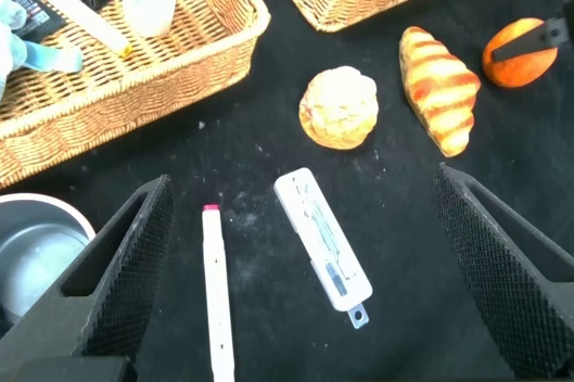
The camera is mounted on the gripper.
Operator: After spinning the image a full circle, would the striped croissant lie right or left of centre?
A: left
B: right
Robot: B
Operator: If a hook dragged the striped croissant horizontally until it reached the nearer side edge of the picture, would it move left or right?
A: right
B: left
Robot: A
